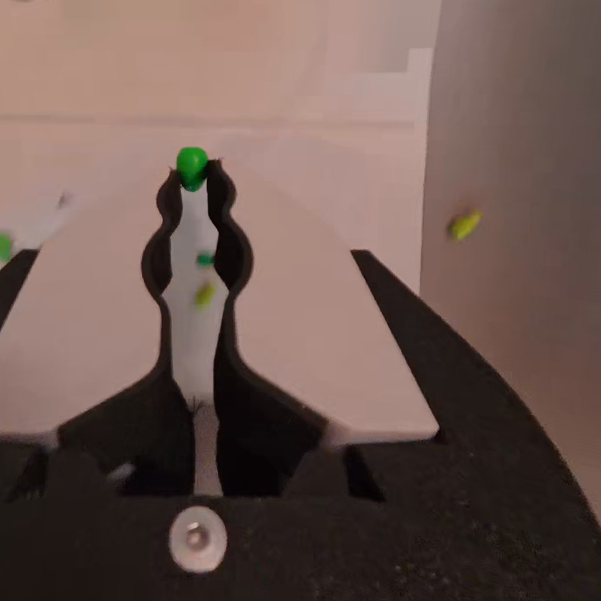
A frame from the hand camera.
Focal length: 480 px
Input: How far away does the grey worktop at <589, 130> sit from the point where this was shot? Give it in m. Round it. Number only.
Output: 0.18
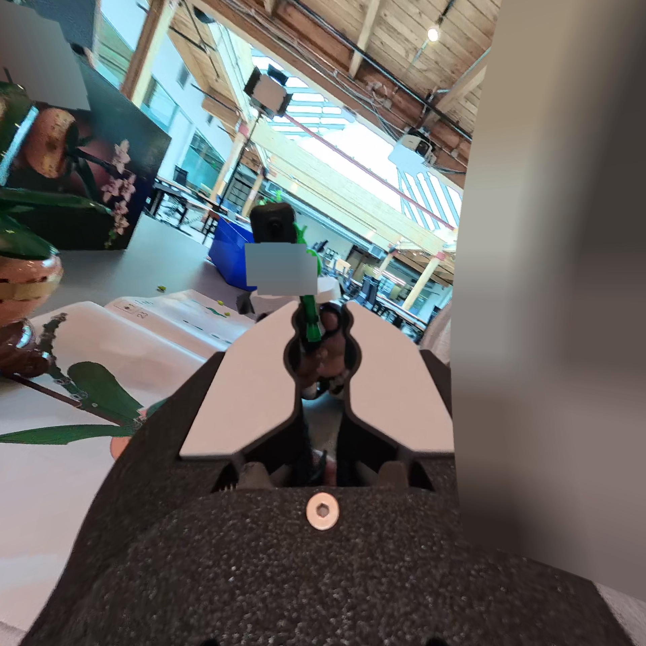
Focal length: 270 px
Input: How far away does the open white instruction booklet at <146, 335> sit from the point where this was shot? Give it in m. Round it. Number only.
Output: 0.24
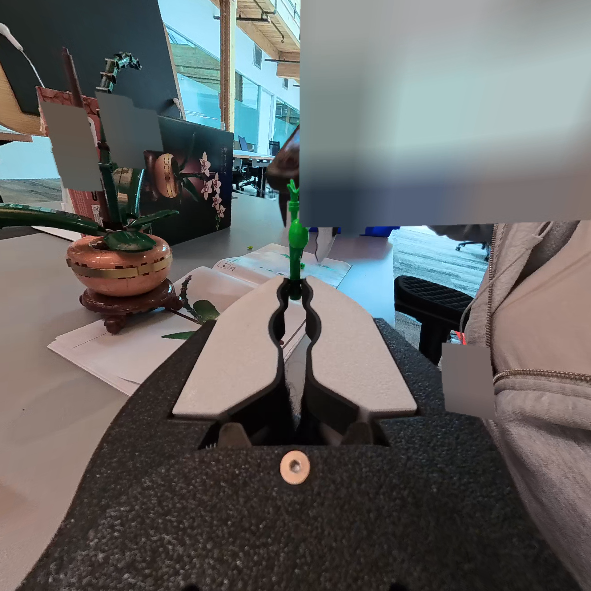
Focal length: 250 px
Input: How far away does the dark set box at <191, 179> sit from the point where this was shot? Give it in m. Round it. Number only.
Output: 0.43
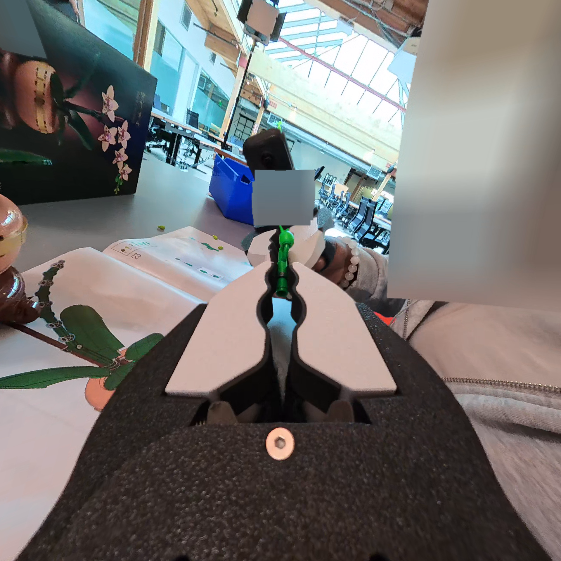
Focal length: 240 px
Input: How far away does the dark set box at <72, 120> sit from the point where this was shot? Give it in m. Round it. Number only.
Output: 0.27
